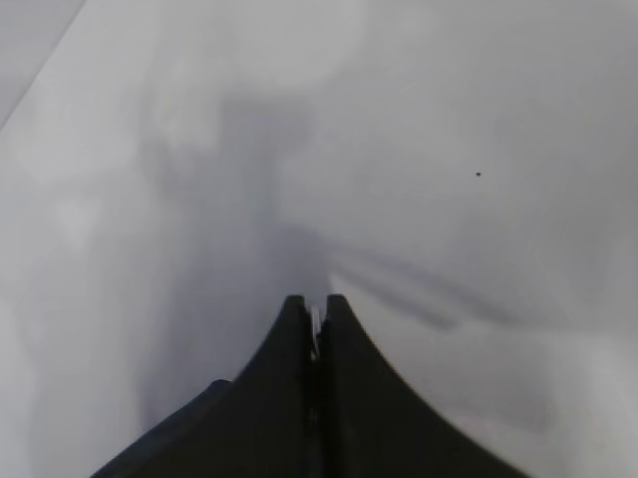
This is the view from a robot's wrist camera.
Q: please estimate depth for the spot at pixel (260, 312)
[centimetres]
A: 23.4
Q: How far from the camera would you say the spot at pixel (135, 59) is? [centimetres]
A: 30.0
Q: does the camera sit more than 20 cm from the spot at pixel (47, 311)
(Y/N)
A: Y
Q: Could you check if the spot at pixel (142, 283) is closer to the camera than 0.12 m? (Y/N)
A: N
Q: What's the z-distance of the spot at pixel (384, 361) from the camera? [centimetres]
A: 9.0
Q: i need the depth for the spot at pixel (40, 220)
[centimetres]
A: 36.9
